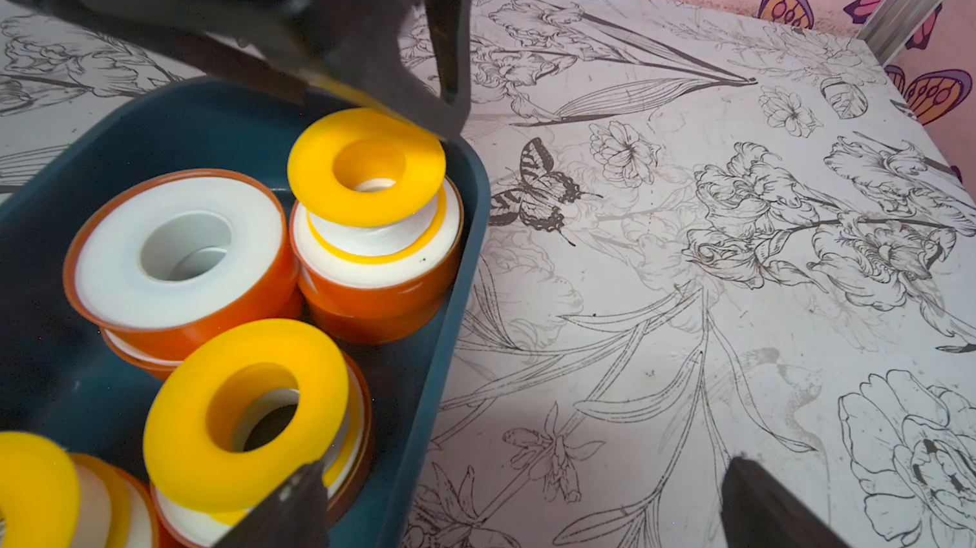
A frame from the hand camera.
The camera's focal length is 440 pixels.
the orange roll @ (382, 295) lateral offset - left 6 cm
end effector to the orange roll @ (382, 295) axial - 9 cm
